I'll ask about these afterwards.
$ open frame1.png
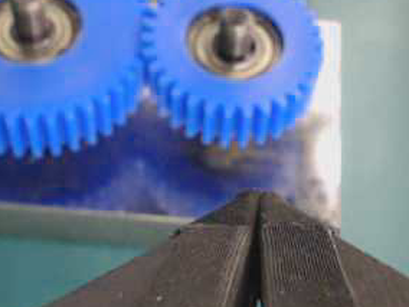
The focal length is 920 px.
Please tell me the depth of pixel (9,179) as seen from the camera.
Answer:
Pixel (9,179) sits about 324mm away.
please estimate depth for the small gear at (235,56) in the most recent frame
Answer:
Around 300mm.
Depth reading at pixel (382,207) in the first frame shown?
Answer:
That's 347mm.
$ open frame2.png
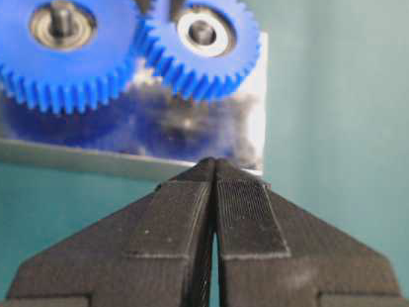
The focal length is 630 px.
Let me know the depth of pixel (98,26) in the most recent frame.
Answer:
I'd estimate 312mm.
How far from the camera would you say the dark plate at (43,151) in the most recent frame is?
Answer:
326mm.
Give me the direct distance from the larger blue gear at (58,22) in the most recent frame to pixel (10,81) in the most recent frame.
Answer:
Just about 37mm.
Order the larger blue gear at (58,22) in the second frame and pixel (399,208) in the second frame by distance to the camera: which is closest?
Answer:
The larger blue gear at (58,22) in the second frame is closer.
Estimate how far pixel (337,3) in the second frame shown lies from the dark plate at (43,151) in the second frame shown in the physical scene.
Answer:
Close to 227mm.
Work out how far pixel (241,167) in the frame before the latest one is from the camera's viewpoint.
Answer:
Estimated at 330mm.
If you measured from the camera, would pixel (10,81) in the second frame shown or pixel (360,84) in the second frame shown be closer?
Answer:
Should be pixel (10,81) in the second frame shown.
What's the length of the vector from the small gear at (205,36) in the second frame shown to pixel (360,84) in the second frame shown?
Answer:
roughly 137mm
